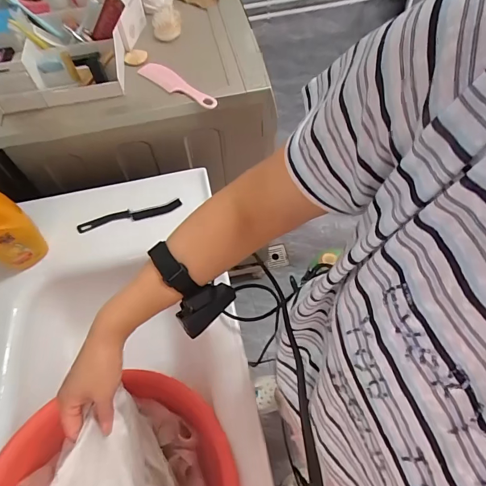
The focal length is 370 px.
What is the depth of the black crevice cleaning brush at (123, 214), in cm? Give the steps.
Edges: (76, 228), (182, 204)
Physical size across the view ~ 21.6 cm
Size in the image = sqrt((182 - 76)**2 + (228 - 204)**2) = 109 px
Distance = focal length * physical size / size in the image = 370 * 21.6 / 109 = 73.3 cm
